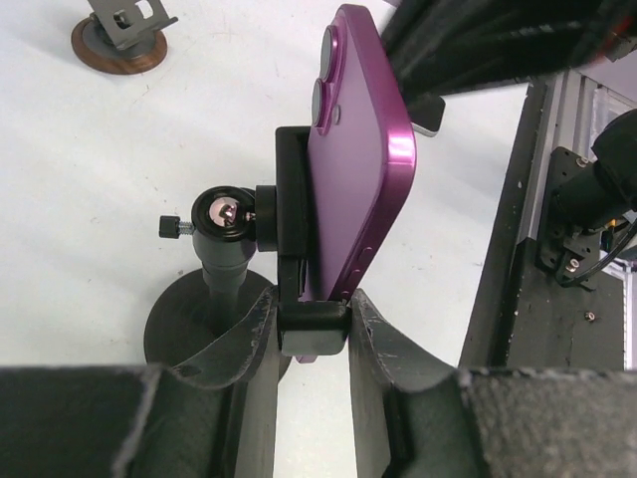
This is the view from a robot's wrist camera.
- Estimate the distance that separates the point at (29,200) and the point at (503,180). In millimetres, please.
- approximately 485 mm
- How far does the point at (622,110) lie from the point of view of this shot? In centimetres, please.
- approximately 61.0 cm
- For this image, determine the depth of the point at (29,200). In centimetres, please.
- approximately 31.9 cm
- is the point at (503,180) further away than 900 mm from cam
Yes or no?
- no
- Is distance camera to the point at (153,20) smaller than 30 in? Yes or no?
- yes
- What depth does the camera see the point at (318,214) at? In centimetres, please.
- approximately 14.0 cm
